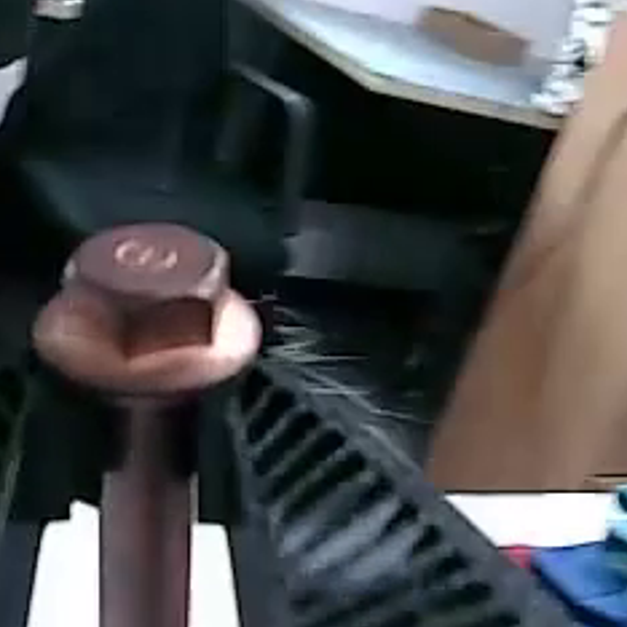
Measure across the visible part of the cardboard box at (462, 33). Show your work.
True span: about 21.7 cm
Edges: (422, 17), (524, 58)
Span in pixels = sqrt((524 - 422)^2 + (58 - 17)^2) = 110 px
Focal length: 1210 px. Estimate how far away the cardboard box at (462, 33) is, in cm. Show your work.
Depth = focal length * true span / span in pixels = 1210 * 21.7 / 110 = 238.7 cm
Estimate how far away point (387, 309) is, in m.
2.610
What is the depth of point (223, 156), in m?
2.147
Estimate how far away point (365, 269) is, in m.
2.598
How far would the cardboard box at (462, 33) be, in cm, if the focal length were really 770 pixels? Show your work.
Depth = focal length * true span / span in pixels = 770 * 21.7 / 110 = 151.9 cm
